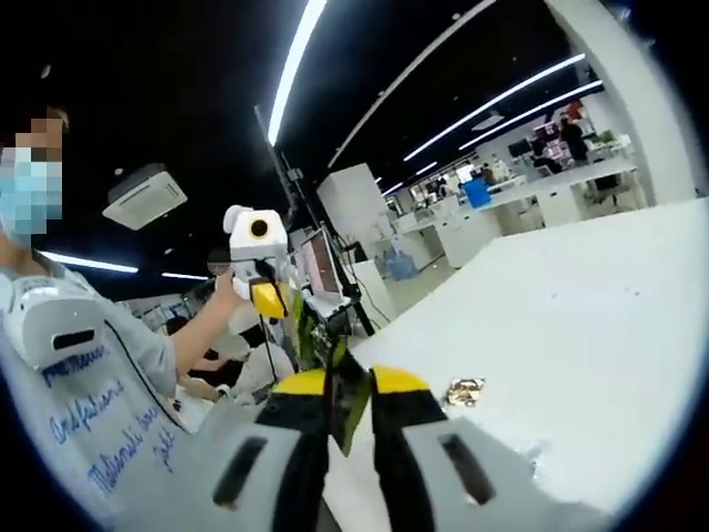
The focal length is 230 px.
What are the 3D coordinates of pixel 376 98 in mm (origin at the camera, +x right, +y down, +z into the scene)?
(323, -2308, 2618)

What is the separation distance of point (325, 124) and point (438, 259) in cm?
285.3

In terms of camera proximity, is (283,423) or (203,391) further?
(203,391)

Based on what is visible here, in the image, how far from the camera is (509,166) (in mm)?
3939

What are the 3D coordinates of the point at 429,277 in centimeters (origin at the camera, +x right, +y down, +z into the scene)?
(110.4, 18.6, 324.2)

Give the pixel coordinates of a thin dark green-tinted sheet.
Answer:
[346, 412]

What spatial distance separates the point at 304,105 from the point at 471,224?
2479mm

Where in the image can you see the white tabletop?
(576, 333)

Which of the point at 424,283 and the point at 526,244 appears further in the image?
the point at 424,283

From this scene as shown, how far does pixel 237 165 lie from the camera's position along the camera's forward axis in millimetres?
2666

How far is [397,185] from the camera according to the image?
5087 millimetres

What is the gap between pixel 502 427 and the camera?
0.207m

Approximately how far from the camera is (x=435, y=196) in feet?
15.439

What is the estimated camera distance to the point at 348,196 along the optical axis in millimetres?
4588

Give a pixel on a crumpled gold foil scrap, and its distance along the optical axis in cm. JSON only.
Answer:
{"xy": [463, 390], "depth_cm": 31.9}

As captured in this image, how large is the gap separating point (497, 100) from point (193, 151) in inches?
208.73

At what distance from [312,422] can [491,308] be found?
0.580 metres

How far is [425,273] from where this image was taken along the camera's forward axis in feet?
11.593

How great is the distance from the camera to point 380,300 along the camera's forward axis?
7.370 feet

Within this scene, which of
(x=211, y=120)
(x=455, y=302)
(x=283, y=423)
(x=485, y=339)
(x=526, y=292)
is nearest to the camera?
(x=283, y=423)
